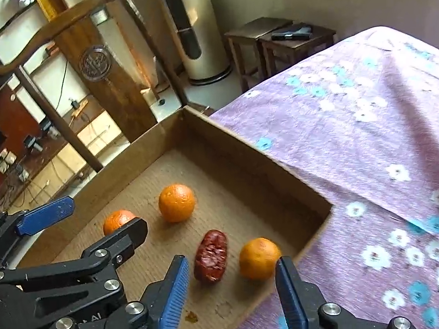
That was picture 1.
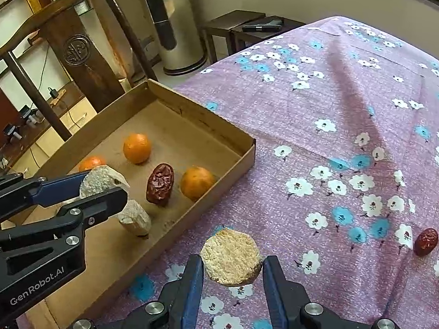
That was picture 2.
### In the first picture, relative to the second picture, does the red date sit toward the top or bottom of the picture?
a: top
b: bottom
b

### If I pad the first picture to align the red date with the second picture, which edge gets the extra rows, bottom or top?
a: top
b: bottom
b

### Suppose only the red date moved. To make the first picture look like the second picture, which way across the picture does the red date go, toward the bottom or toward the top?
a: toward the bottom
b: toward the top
b

